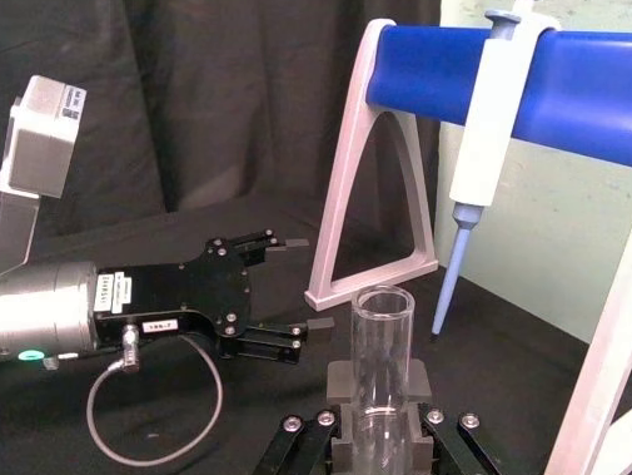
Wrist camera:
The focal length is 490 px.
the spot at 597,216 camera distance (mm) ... 703
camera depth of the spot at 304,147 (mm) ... 806
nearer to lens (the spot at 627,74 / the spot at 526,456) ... spot at 627,74
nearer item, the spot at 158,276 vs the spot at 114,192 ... spot at 158,276
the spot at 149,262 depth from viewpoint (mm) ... 617
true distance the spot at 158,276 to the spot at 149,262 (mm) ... 302
